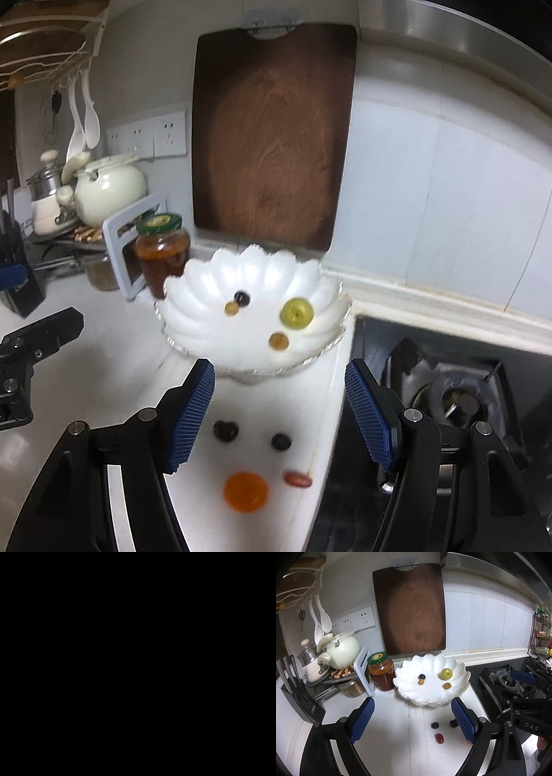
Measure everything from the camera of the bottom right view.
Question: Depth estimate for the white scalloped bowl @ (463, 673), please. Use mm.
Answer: around 381 mm

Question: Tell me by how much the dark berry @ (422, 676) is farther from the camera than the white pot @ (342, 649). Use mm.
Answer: around 108 mm

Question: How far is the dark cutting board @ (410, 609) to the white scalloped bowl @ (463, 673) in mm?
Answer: around 325 mm

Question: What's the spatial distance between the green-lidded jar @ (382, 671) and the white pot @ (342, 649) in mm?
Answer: around 171 mm

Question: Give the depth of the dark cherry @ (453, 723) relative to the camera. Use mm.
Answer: around 257 mm

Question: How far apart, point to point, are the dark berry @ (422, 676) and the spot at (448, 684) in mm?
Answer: around 112 mm

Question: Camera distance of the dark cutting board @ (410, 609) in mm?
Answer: around 362 mm

